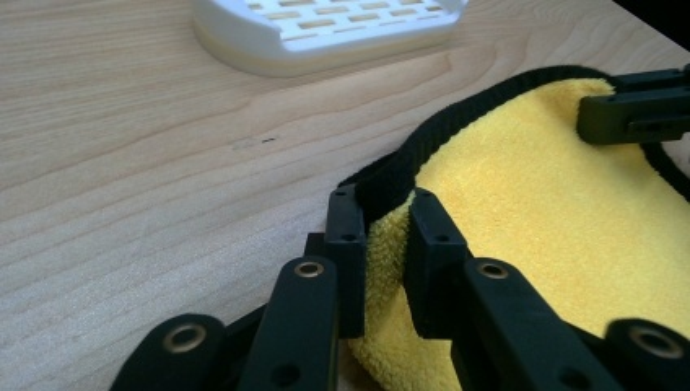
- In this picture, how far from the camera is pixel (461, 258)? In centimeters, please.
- approx. 7.2 cm
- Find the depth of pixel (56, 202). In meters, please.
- approx. 0.104 m
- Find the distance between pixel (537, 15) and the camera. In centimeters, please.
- approx. 30.3 cm
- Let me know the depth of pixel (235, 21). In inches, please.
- approx. 5.5 in
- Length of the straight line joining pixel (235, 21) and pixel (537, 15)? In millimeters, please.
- approx. 280 mm
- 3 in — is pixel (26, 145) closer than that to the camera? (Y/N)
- N
